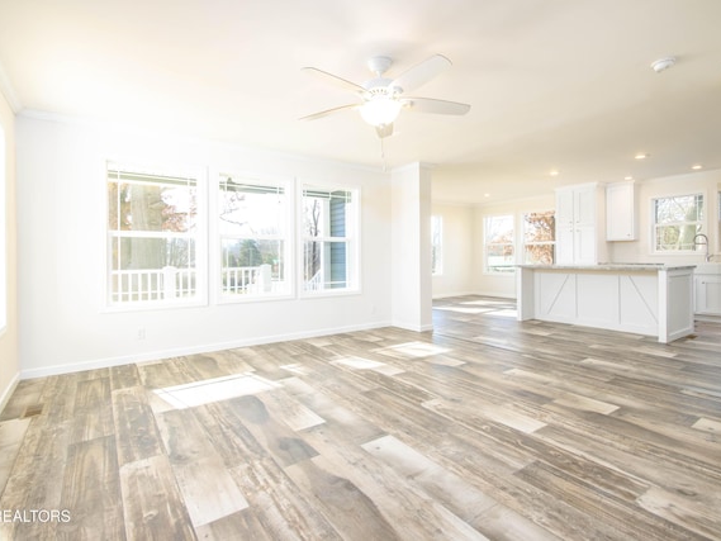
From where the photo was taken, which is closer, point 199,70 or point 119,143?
point 199,70

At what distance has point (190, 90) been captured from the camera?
3242 mm

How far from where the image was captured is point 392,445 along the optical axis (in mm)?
2314

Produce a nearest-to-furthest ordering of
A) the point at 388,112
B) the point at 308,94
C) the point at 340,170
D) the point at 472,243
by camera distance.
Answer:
the point at 388,112, the point at 308,94, the point at 340,170, the point at 472,243

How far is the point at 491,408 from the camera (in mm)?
2853

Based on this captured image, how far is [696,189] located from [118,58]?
8.91m

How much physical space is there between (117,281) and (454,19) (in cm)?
434

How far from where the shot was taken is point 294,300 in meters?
5.35

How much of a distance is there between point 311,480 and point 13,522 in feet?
4.25

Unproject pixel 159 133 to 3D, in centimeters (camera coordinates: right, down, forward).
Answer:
(-228, -155, 431)

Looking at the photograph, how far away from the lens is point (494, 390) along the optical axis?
3.23m

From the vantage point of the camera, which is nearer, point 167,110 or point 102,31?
point 102,31

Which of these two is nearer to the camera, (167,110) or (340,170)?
(167,110)

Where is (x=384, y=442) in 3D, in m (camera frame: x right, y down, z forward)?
(0.15, 1.06, 2.35)

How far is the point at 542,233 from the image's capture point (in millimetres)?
9593

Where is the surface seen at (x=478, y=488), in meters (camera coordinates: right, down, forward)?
(0.58, 1.07, 1.87)

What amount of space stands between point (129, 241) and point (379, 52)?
11.3 feet

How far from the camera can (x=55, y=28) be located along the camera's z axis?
7.81ft

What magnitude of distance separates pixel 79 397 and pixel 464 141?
478 centimetres

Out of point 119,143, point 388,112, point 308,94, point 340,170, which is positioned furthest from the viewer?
point 340,170

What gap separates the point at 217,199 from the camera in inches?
185

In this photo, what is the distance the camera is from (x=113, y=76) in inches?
118

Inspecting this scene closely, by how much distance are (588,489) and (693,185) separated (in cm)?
760
